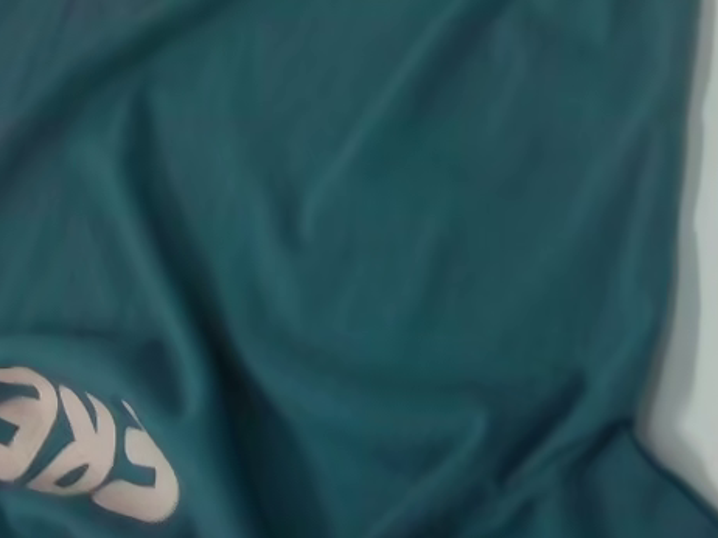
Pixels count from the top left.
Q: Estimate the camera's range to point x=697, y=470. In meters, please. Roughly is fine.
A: Roughly 0.23 meters.
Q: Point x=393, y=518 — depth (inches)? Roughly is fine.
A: Somewhere near 10 inches.
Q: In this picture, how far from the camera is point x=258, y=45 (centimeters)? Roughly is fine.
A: The camera is 39 centimeters from point x=258, y=45.
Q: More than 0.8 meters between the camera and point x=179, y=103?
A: No.
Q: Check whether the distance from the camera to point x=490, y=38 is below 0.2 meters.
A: No.
